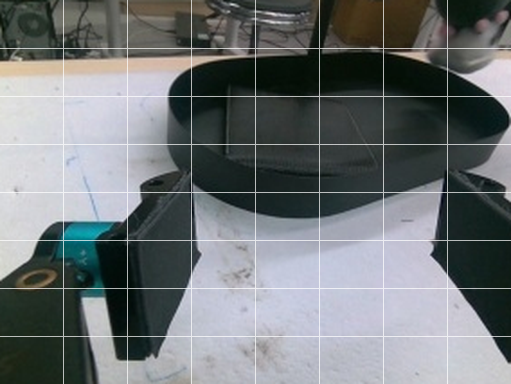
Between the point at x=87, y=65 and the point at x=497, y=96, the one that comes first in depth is the point at x=87, y=65.
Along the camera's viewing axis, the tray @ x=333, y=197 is 22.1 cm out.
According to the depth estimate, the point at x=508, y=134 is 36.6 cm from the camera.
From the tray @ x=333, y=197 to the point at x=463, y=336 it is 9.5 cm.
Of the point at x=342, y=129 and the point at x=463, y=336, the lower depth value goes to the point at x=463, y=336.
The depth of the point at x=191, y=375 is 15.0 cm.
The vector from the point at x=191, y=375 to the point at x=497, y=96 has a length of 46.5 cm.
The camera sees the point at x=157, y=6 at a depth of 229.7 cm.
